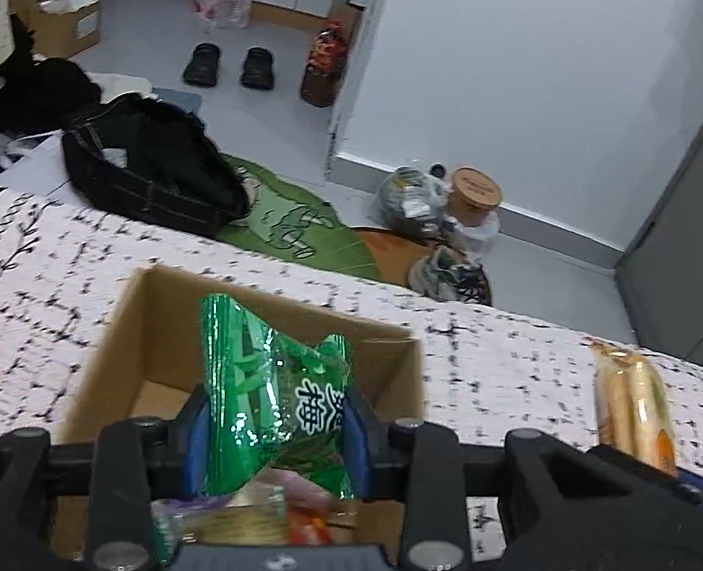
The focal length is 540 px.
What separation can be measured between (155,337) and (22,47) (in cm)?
121.7

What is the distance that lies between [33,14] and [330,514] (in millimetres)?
1816

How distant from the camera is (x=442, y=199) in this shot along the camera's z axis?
1302mm

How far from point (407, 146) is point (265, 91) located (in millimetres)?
608

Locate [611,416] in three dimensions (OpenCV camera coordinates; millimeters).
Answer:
(100, 49, 184)

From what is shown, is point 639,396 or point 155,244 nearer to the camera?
point 639,396

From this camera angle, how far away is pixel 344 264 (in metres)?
1.19

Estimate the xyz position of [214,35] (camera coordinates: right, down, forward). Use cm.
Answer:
(-53.9, -102.7, 198.2)

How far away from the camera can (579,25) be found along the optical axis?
1104mm

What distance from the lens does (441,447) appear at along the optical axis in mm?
97

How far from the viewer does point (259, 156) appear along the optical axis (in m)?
1.42

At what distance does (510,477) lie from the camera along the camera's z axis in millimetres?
95

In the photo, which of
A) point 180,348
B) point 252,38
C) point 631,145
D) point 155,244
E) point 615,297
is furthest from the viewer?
point 252,38

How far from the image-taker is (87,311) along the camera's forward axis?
35.1 cm

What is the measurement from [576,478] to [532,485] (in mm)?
14

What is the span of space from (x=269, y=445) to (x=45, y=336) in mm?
274

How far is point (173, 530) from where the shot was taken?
0.20m

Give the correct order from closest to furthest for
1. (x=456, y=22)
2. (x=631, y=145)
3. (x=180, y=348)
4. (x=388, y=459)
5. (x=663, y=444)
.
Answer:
(x=388, y=459) → (x=663, y=444) → (x=180, y=348) → (x=456, y=22) → (x=631, y=145)

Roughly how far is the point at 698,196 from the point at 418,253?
2.654ft

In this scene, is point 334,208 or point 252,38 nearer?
point 334,208

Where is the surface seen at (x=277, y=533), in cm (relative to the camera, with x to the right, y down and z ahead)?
(-3.1, 11.1, 22.1)

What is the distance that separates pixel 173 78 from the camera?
1.62 m
